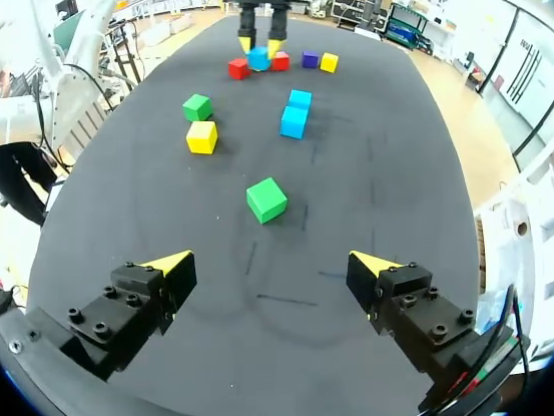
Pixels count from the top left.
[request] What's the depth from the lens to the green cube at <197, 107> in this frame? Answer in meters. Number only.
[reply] 0.267
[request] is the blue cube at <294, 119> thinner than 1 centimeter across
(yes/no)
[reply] No
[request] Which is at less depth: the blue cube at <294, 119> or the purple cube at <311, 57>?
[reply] blue cube
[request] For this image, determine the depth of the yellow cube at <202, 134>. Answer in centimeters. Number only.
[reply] 24.1
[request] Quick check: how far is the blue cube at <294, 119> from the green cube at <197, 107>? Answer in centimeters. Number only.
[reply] 13.4
